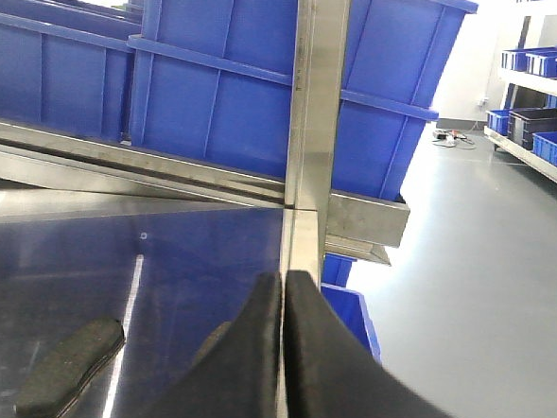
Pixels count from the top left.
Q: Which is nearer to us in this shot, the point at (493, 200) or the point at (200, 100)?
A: the point at (200, 100)
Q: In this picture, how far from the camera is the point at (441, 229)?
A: ~283.5 cm
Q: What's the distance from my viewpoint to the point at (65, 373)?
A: ~33.1 cm
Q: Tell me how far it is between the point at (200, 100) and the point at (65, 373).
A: ~47.6 cm
